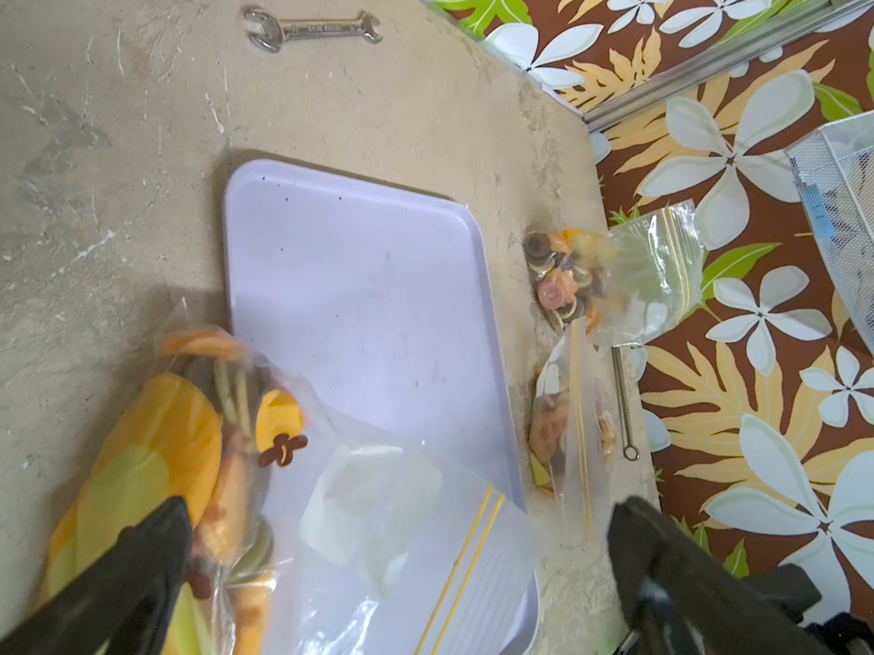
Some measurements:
Prompt: Please say distance from gripper finger tip until the tray @ column 358, row 269. Round it. Tell me briefly.
Response: My estimate: 25cm.

